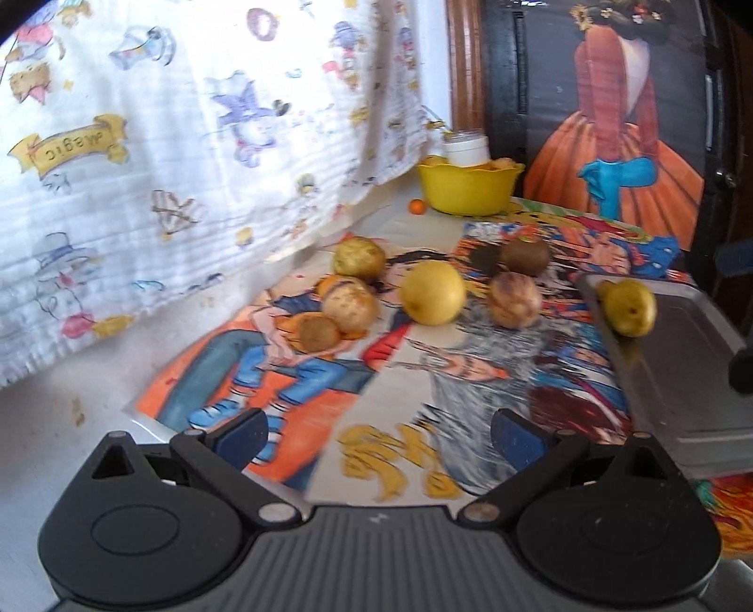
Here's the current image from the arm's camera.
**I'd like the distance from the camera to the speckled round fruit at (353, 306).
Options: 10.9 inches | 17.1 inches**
10.9 inches

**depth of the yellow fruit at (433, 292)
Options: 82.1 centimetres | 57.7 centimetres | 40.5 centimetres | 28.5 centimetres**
28.5 centimetres

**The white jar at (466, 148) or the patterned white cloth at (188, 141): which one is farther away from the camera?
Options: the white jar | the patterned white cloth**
the white jar

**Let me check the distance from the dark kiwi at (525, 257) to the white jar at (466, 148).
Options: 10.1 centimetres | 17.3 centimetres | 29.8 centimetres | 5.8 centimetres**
29.8 centimetres

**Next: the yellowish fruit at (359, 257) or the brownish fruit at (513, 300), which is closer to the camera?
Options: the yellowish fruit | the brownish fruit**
the brownish fruit

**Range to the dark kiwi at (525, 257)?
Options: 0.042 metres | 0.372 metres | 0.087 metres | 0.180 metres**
0.372 metres

